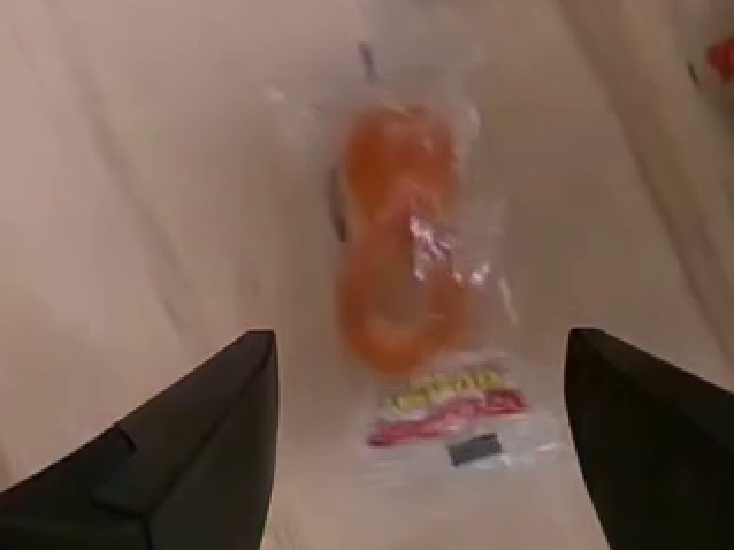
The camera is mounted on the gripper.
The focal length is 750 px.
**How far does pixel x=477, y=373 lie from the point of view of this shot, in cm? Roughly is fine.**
13 cm from the camera.

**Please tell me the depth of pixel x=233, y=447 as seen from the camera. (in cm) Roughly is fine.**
The camera is 8 cm from pixel x=233, y=447.

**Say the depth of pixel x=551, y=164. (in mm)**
Depth: 126 mm.

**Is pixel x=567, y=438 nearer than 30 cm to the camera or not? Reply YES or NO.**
YES

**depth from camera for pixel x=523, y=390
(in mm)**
About 134 mm.

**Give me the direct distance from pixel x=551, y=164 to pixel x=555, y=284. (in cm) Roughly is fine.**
I'd say 2 cm.

